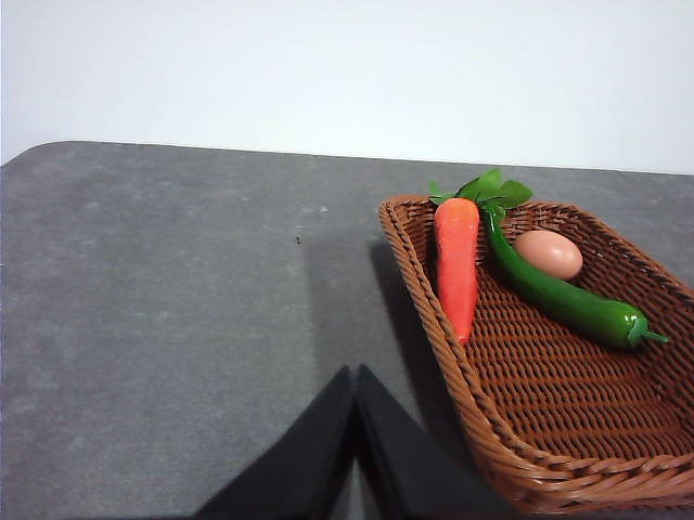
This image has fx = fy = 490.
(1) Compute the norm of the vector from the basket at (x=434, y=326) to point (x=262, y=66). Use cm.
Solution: 50.8
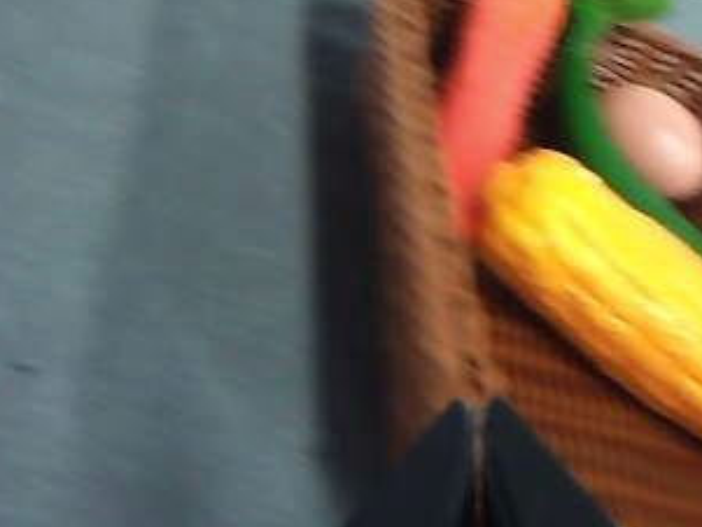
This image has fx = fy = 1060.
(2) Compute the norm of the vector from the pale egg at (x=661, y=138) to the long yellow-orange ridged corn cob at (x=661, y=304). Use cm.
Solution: 13.4
